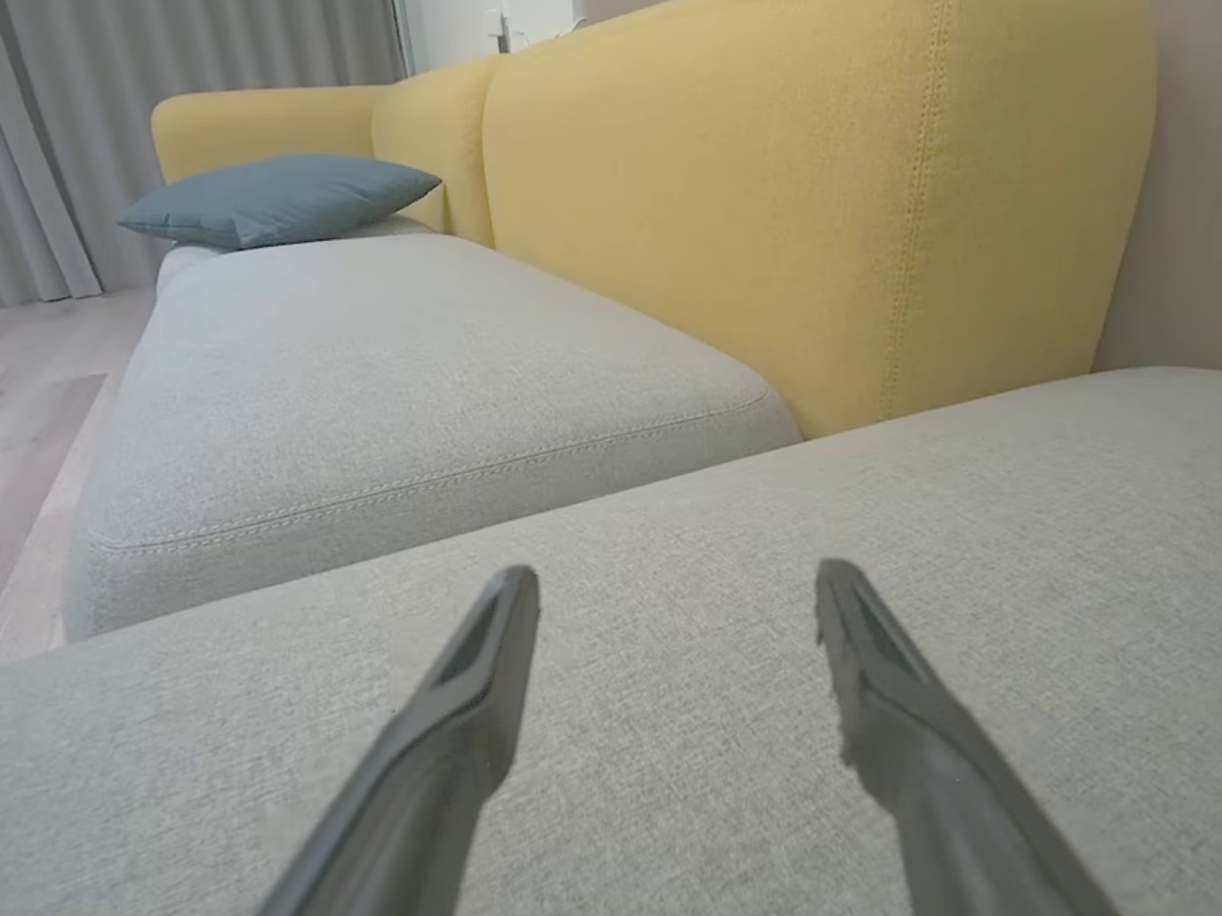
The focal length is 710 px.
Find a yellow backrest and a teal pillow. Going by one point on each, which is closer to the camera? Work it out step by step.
Yellow backrest: pixel (817, 159), depth ≈ 57.9 cm
Teal pillow: pixel (290, 199), depth ≈ 132.0 cm
Comparison: 57.9 < 132.0
Closer to the camera: yellow backrest
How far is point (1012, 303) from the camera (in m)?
0.591
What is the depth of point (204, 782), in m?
0.199
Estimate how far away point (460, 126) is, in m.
1.402
